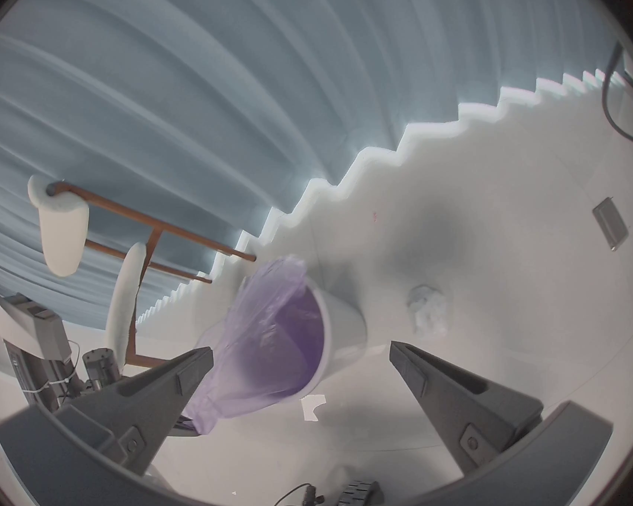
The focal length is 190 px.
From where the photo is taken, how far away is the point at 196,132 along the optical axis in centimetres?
40.9

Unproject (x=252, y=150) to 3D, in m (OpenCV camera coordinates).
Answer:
(-0.193, -0.318, 0.537)

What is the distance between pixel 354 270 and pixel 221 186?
0.528m

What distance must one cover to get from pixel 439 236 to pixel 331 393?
497 mm

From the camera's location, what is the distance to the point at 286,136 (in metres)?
0.500

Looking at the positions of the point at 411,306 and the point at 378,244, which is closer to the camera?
the point at 411,306

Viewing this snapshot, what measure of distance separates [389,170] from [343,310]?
0.510 m

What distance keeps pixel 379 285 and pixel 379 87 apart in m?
0.533

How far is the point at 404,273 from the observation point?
1.548ft

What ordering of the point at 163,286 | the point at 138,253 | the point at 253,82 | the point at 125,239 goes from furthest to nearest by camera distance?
the point at 163,286 → the point at 125,239 → the point at 138,253 → the point at 253,82

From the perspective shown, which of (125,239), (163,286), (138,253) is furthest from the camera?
(163,286)

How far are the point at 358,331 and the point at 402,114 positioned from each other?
66.9cm

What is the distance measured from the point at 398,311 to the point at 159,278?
1.157 metres

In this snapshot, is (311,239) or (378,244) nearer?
(378,244)

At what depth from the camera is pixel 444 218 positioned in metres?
0.463

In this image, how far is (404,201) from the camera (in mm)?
547

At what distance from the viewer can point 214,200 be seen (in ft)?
1.981

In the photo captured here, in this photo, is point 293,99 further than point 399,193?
No

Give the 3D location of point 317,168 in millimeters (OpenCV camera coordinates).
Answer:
(4, -271, 589)

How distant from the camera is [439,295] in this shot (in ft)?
1.277

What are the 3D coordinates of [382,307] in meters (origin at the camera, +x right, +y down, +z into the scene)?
(0.169, 0.136, 0.470)

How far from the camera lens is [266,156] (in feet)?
1.895

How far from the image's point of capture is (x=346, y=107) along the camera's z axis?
0.490 m
